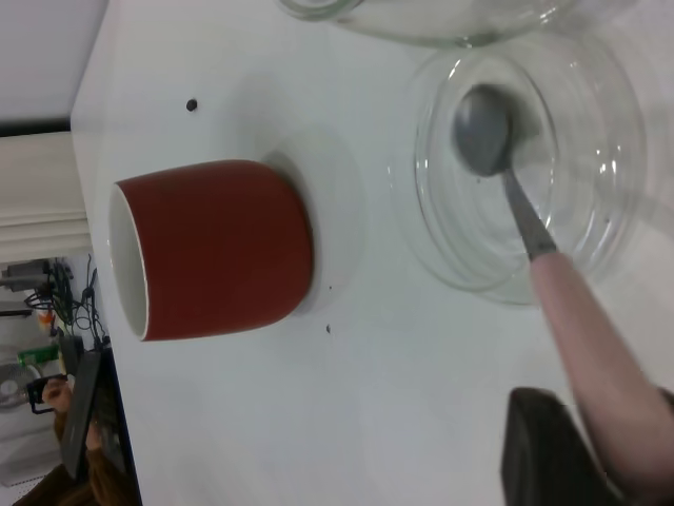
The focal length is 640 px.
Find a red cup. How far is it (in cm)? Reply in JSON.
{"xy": [212, 237], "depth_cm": 30.0}
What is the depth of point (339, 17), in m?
0.28
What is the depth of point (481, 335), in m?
0.23
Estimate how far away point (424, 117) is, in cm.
24.2
